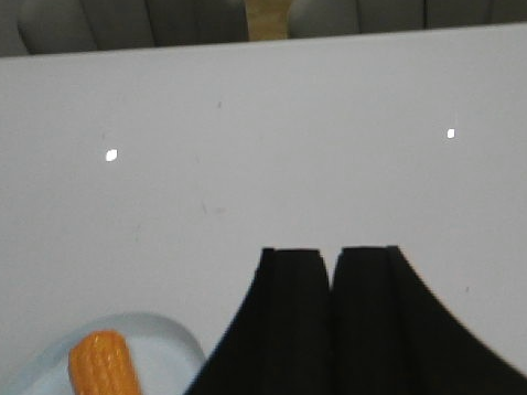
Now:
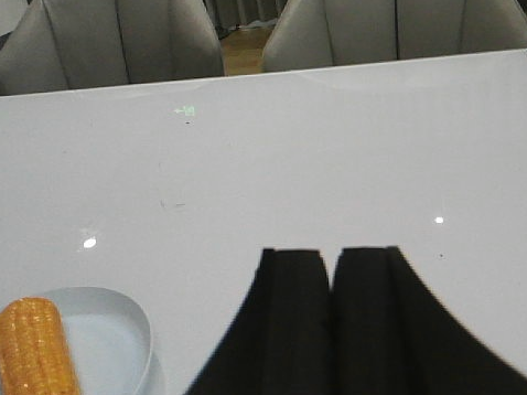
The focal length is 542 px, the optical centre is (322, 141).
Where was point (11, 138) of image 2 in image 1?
[50, 116]
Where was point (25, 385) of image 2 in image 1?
out of view
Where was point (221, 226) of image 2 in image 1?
[260, 240]
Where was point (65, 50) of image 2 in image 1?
out of view
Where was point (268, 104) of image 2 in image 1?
[296, 83]
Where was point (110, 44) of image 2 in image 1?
out of view
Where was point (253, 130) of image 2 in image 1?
[283, 119]
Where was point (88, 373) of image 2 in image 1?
out of view
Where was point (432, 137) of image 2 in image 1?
[460, 138]
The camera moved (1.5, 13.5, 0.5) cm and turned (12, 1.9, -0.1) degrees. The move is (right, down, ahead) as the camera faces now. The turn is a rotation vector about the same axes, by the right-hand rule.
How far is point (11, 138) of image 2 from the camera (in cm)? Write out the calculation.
Match in image 1: (50, 116)
Lens distortion: small
Corrected for the turn = (50, 116) rotated by (-12, -1.9, 0.1) degrees = (23, 230)
Parallax in y = 230 - 138 = 92 px
Pixels from centre = 230 - 141 = 89 px
Depth = (focal length · move down - pixels from centre · move ahead) / parallax = (542 · 13.5 - 89 · 0.5) / 92 = (7317 - 44.5) / 92 = 7272.5 / 92 = 79.0 cm
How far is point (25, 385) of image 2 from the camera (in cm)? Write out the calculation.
Match in image 1: out of view, so can't triangulate
Estimated depth ≈ 33.2 cm
